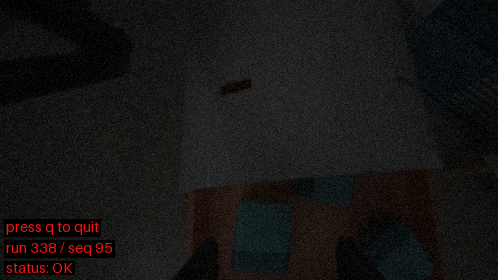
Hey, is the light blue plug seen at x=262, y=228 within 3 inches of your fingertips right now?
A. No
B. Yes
B.
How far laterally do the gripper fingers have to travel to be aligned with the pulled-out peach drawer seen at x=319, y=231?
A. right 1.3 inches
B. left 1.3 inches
A.
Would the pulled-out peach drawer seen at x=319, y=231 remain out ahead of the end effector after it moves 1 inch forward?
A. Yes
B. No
A.
